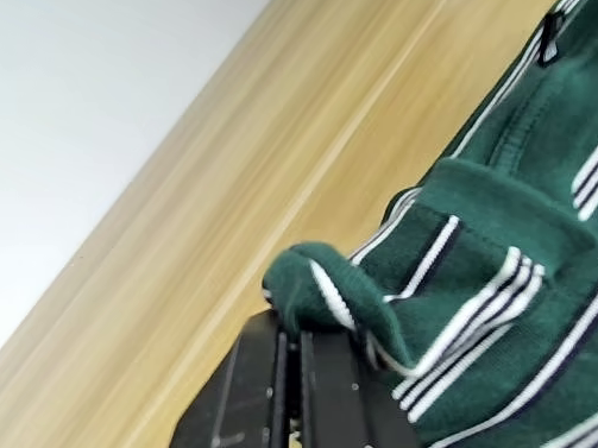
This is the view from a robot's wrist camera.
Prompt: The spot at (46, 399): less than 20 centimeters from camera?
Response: No.

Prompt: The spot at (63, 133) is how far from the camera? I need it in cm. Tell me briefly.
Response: About 53.8 centimeters.

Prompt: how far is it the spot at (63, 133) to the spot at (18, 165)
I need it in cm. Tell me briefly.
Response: 7.6 centimeters

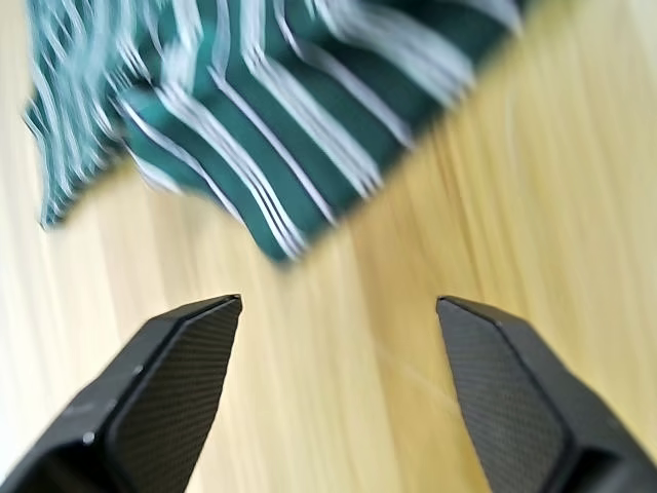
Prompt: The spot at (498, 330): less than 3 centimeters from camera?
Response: No.

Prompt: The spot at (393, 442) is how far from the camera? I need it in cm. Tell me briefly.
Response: About 13.4 centimeters.

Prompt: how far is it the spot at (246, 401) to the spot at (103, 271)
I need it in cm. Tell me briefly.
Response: 16.8 centimeters

